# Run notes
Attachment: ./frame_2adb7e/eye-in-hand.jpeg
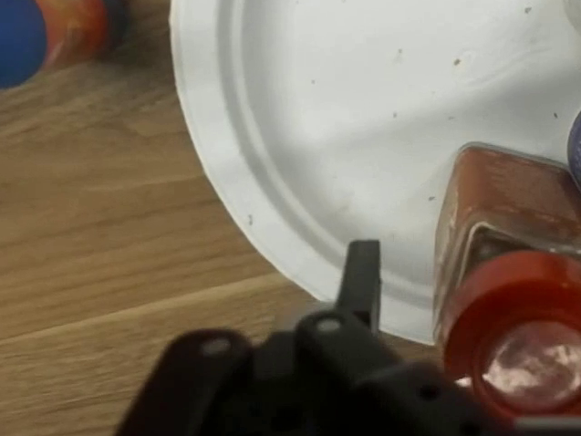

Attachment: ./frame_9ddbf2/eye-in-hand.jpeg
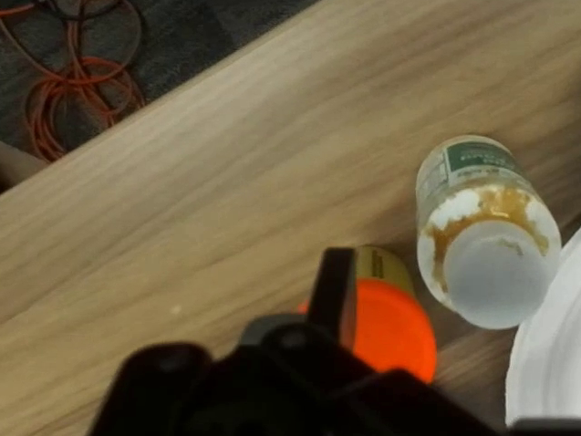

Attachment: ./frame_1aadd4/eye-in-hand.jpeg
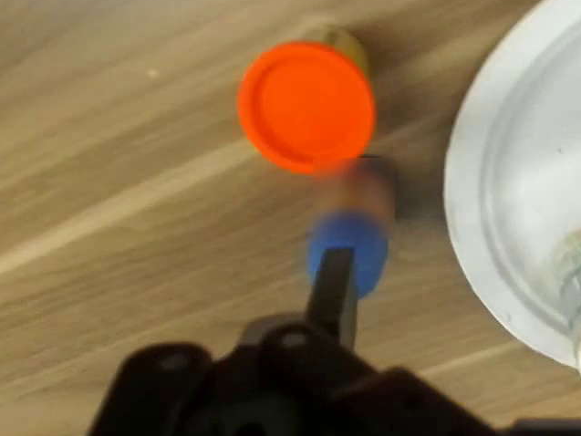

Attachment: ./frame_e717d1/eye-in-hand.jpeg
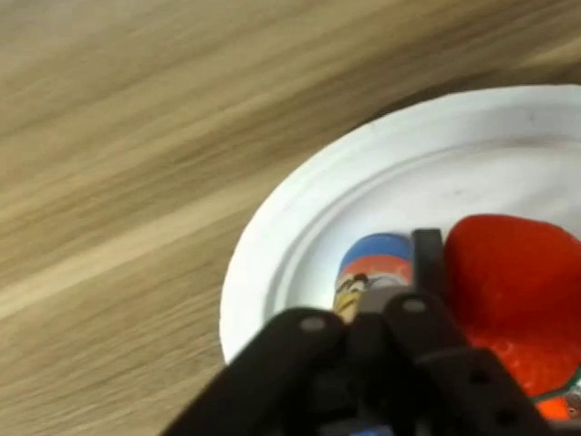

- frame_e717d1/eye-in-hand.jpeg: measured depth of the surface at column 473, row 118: 0.18 metres
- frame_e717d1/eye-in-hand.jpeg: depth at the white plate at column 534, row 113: 0.18 metres
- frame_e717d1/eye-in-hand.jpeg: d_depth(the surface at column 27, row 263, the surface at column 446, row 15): 0.09 metres
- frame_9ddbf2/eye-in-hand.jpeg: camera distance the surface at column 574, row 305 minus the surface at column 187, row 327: -0.05 metres
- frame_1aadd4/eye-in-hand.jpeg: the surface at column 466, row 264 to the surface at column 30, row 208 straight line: 0.22 metres
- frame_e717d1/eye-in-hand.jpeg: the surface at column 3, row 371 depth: 0.32 metres
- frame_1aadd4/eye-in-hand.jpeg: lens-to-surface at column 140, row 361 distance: 0.11 metres
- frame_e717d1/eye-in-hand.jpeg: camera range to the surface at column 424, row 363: 0.10 metres
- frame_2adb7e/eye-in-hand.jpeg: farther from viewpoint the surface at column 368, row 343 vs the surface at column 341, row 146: the surface at column 341, row 146
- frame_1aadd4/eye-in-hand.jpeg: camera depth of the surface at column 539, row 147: 0.29 metres
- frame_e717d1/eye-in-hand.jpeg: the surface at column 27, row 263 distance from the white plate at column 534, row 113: 0.20 metres
